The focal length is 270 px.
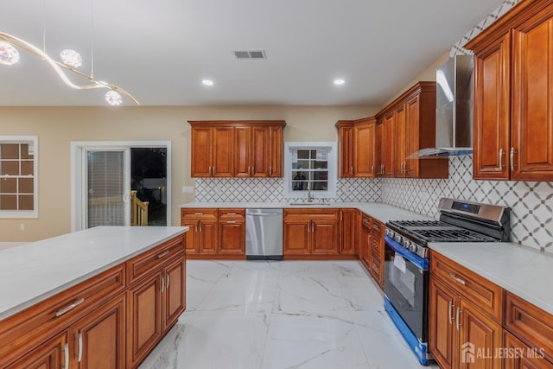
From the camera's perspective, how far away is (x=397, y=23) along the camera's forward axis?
235 centimetres

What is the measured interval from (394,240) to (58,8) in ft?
11.4

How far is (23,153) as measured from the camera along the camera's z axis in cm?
511

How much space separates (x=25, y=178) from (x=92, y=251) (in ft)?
16.5

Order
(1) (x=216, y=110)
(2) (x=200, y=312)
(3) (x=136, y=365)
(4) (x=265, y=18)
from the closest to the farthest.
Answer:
(3) (x=136, y=365)
(4) (x=265, y=18)
(2) (x=200, y=312)
(1) (x=216, y=110)

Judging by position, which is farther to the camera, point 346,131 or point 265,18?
point 346,131

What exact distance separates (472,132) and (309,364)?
7.24 ft

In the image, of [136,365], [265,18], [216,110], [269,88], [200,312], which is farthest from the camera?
[216,110]

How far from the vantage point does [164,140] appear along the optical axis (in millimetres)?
5020

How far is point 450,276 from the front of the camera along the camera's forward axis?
167cm

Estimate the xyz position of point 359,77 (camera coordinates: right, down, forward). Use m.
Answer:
(1.11, -1.44, 3.58)

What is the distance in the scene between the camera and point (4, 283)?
115cm

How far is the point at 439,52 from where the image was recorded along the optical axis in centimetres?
286

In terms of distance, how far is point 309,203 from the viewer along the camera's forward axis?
4648mm

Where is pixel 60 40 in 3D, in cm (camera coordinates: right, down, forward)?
(-214, -143, 265)

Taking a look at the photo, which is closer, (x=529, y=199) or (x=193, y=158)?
(x=529, y=199)

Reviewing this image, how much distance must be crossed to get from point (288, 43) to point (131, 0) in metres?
1.39

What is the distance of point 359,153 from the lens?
14.7ft

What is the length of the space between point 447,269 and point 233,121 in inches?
146

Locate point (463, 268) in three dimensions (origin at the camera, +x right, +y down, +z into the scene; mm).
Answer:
(1089, 488, 1551)

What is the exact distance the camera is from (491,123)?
68.5 inches

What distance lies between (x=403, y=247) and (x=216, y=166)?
327 centimetres

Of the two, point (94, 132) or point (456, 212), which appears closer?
point (456, 212)
